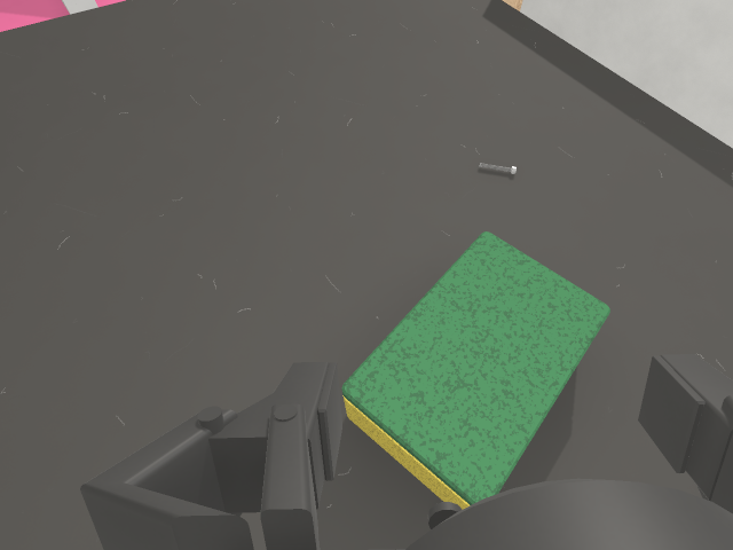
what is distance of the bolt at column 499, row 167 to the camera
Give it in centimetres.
approx. 27.5 cm
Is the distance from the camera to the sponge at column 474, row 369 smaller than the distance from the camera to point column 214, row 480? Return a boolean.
false
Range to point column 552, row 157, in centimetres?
approx. 28.4 cm
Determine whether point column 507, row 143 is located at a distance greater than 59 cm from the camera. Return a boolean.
false
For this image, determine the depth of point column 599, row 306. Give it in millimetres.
approx. 183 mm
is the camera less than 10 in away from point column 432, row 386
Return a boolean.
true
